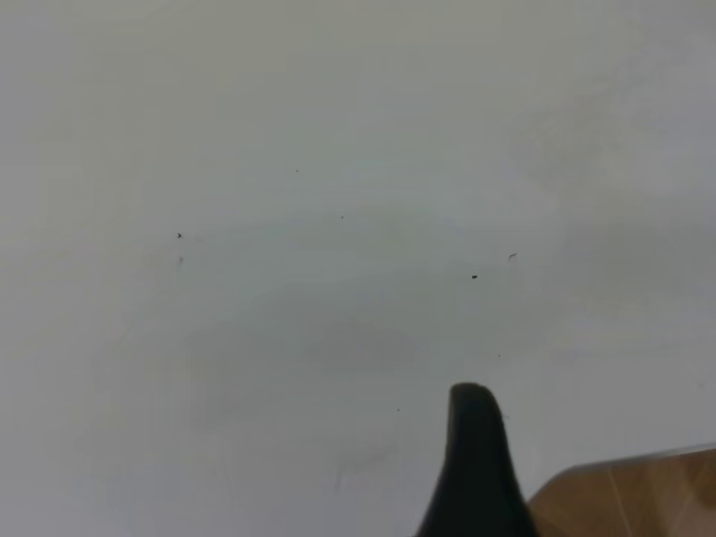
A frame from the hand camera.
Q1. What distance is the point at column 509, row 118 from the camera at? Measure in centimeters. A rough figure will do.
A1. About 53 centimeters.

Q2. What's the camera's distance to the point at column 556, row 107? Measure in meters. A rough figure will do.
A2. Somewhere near 0.54 meters.

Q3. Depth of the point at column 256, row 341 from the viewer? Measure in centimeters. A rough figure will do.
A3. The point at column 256, row 341 sits about 46 centimeters away.

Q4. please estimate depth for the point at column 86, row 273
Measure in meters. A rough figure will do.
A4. I'd say 0.49 meters.

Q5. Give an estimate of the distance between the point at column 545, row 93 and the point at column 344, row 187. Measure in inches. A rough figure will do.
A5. About 7 inches apart.

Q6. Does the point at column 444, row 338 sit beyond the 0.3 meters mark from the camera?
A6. yep

